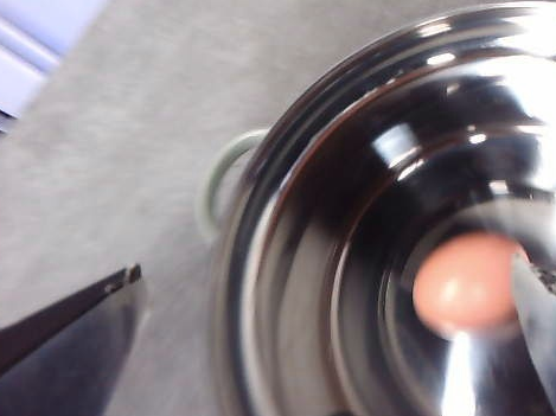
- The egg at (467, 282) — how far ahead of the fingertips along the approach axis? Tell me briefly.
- Along the tool axis, the egg at (467, 282) sits beyond the tool tip by 9.7 centimeters.
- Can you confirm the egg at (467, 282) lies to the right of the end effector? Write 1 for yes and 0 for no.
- 1
